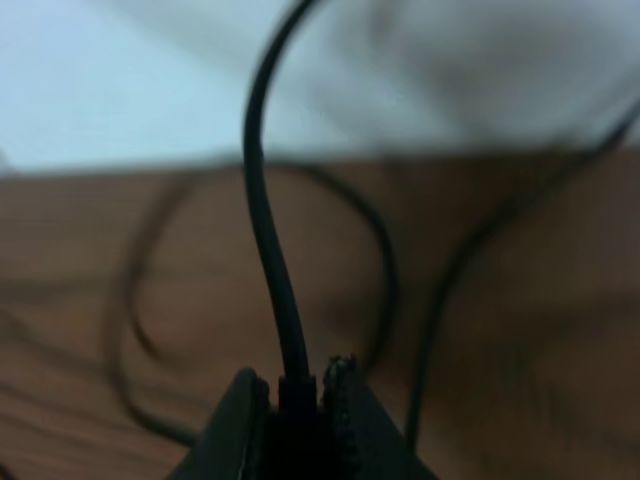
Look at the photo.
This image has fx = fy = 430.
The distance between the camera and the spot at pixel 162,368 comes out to 21.9 cm.
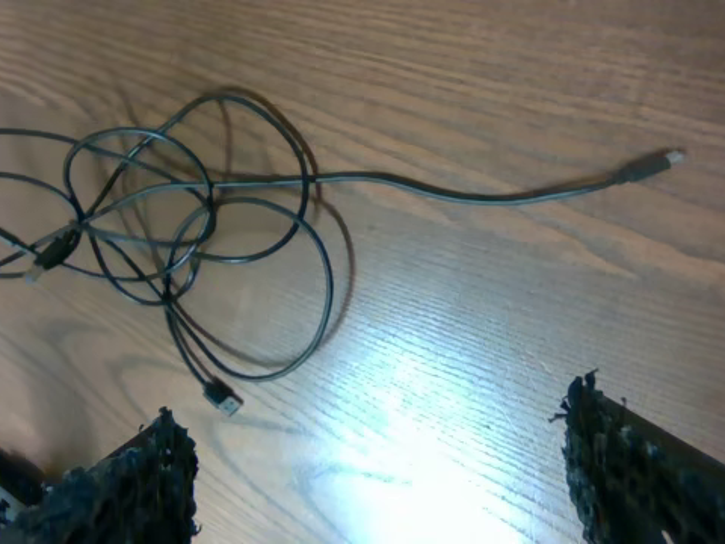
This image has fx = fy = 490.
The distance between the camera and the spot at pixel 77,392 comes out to 48.0 cm.
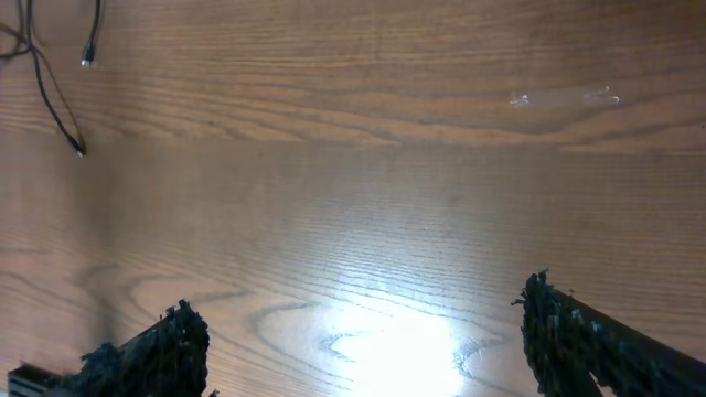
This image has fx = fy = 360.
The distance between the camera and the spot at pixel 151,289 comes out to 48.4 cm.
